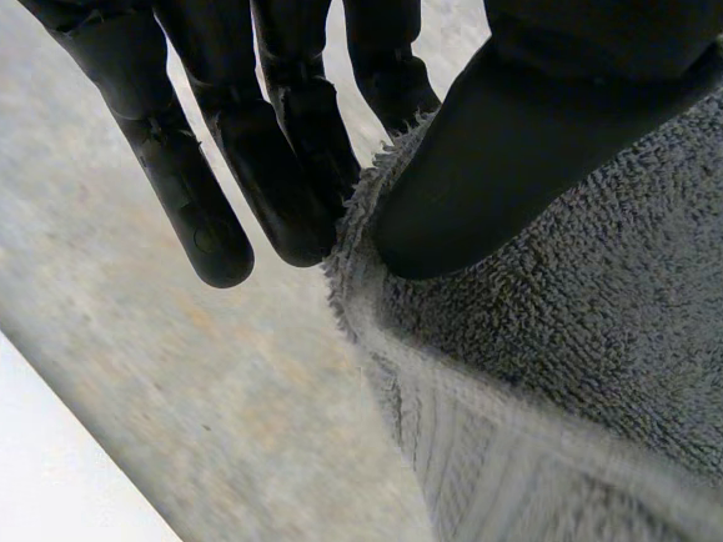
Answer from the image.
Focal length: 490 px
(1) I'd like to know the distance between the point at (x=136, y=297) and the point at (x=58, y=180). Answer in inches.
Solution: approximately 9.5 in
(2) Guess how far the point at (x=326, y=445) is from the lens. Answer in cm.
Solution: approximately 69.1 cm
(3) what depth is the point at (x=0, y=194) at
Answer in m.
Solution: approximately 0.780 m
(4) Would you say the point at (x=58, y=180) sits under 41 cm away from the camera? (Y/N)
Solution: N
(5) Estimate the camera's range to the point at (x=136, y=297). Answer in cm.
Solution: approximately 73.7 cm
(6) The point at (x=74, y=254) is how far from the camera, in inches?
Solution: approximately 29.7 in
